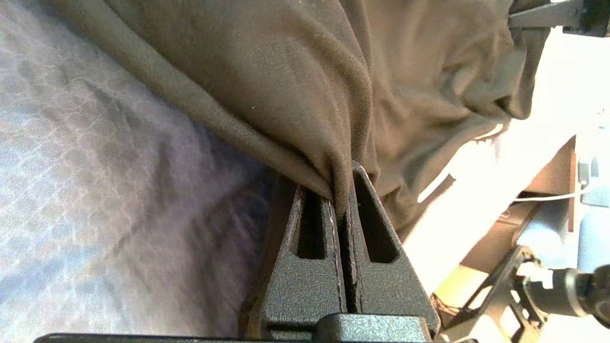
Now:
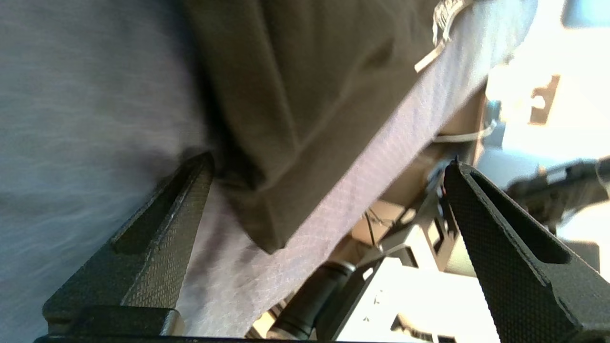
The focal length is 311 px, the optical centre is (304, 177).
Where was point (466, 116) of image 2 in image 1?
[557, 175]
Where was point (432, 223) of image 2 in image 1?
[505, 310]
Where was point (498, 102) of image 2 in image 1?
[595, 157]
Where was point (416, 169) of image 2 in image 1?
[502, 231]
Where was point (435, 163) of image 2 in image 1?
[524, 225]
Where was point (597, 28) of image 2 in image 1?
out of view
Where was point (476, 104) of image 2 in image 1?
[565, 161]
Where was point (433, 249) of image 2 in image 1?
[510, 340]
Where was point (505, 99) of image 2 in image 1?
[606, 152]
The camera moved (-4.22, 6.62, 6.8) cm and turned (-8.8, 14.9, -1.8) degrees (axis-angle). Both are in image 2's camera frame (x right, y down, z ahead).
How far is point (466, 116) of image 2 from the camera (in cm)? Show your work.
Same point in image 1: (557, 175)
Lens distortion: small
Without the rotation = (557, 175) rotated by (8.8, -14.9, 1.8) degrees = (446, 136)
Shift in x = 446 - 466 = -20 px
Pixels from centre = 446 - 304 = 142 px
Depth = (focal length * move right - pixels from centre * move ahead) / shift = (311 * (-4.22) - 142 * 6.8) / (-20) = (-1312.42 - 965.6) / (-20) = -2278.02 / (-20) = 113.9 cm
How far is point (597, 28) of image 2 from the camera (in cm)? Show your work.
Same point in image 1: out of view, so can't triangulate
Depth ~ 105.2 cm
